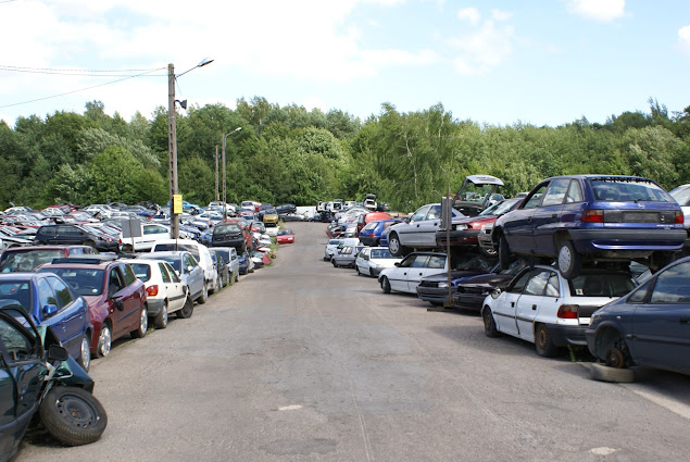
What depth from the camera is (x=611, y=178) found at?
11.3 metres

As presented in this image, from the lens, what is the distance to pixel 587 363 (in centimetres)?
1049

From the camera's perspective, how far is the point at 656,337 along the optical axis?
27.2ft

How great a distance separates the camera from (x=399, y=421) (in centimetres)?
706

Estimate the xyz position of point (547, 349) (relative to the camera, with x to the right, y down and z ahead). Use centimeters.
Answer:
(310, 182, 1081)

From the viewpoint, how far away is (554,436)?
6526 millimetres

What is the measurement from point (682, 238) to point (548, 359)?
9.16ft

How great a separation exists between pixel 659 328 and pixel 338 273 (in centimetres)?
2913

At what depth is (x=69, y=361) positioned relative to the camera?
7.08m

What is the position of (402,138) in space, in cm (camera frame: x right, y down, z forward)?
(534, -856, 6517)

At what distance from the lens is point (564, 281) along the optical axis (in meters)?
11.0

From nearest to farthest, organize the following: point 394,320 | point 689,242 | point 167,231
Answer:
point 689,242 < point 394,320 < point 167,231

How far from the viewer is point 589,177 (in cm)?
1126

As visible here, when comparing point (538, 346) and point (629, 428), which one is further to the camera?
point (538, 346)

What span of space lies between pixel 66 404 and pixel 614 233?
7980 millimetres

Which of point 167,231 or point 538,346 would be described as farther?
point 167,231

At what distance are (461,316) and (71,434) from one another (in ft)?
39.6

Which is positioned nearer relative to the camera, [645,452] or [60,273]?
[645,452]

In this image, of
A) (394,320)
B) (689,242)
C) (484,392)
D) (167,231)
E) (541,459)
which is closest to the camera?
(541,459)

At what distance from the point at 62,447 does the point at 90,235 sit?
1237 inches

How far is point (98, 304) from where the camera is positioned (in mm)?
11463

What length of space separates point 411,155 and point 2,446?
61042 mm

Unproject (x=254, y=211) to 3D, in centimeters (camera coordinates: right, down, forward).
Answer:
(-1009, -219, 7866)
